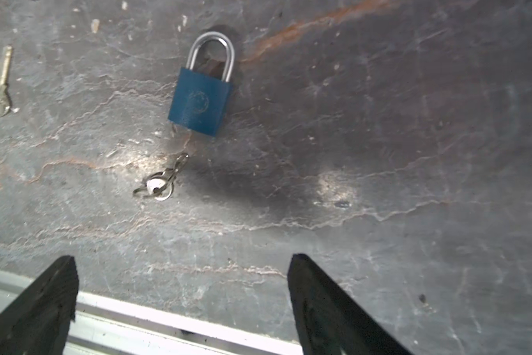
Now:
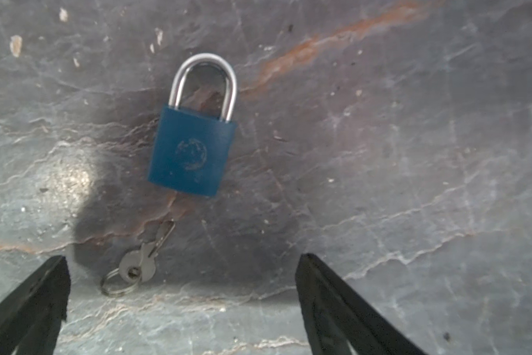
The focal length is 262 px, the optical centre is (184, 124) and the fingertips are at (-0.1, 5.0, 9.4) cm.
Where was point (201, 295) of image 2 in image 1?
[205, 219]
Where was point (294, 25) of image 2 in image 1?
[283, 13]
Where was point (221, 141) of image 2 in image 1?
[220, 95]
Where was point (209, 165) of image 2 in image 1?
[210, 111]
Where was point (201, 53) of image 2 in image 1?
[210, 32]
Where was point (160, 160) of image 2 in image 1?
[177, 105]
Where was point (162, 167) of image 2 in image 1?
[177, 110]
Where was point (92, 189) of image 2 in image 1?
[134, 126]
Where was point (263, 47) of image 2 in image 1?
[258, 29]
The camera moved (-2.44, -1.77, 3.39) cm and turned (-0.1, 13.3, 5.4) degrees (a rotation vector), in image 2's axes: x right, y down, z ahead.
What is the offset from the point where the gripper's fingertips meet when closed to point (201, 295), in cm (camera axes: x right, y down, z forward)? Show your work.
Match in image 1: (205, 219)
Lens distortion: small
Corrected for the turn = (205, 219) rotated by (0.1, -13.3, -5.4) degrees = (153, 219)
Disparity in y = 219 - 295 = -76 px
Pixels from centre = 219 - 124 = 95 px
Depth = (focal length * move down - pixels from centre * move ahead) / disparity = (262 * (-1.77) - 95 * 3.39) / (-76) = (-463.74 - 322.05) / (-76) = -785.79 / (-76) = 10.3 cm
Right of the camera: about 0.7 cm
Down from the camera: about 6.3 cm
Offset = (right, down, depth) - fingertips = (0.7, 6.3, 10.3) - (-0.1, 5.0, 9.4) = (0.8, 1.3, 0.9) cm
Between the fingers? maybe
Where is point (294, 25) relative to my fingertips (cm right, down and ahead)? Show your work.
Match in image 1: (283, 13)
Lens distortion: small
Corrected for the turn = (283, 13) rotated by (0.1, -13.3, -5.4) degrees = (208, 13)
Disparity in x = 208 - 294 = -86 px
Pixels from centre = 208 - 184 = 24 px
Depth = (focal length * move right - pixels from centre * move ahead) / disparity = (262 * (-2.44) - 24 * 3.39) / (-86) = (-639.28 - 81.36) / (-86) = -720.64 / (-86) = 8.4 cm
Right of the camera: about 3.5 cm
Down from the camera: about -3.0 cm
Offset = (right, down, depth) - fingertips = (3.5, -3.0, 8.4) - (-0.1, 5.0, 9.4) = (3.6, -8.0, -1.0) cm
Between the fingers? no
